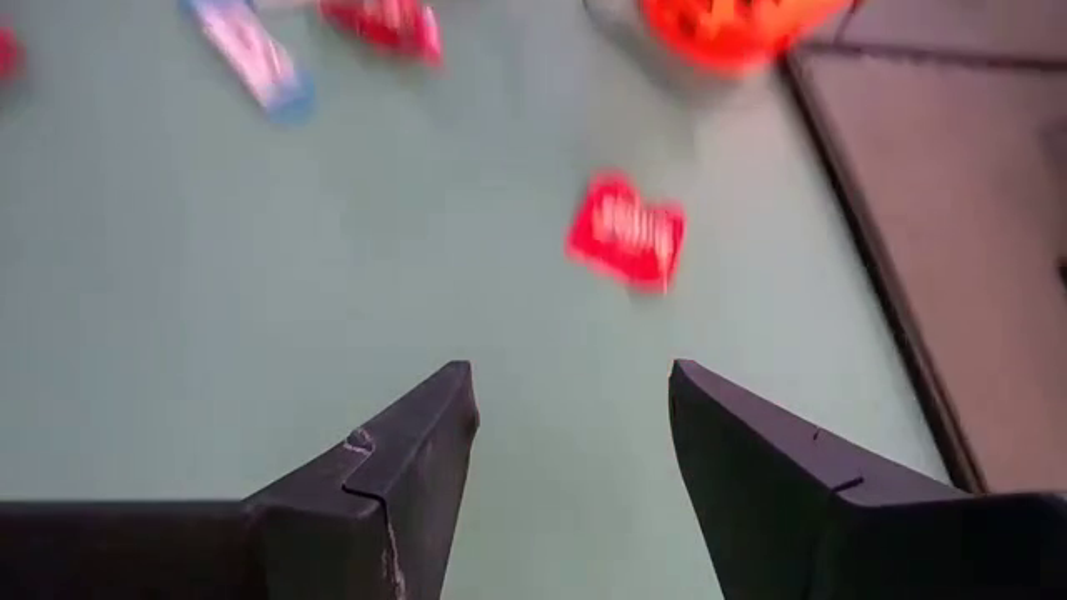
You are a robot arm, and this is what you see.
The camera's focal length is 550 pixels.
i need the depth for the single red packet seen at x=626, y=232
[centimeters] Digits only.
39.8
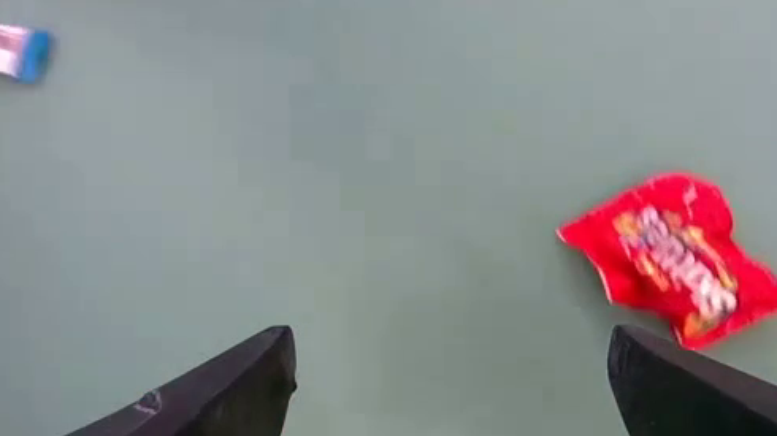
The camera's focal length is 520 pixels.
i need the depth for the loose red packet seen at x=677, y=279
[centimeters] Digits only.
22.3
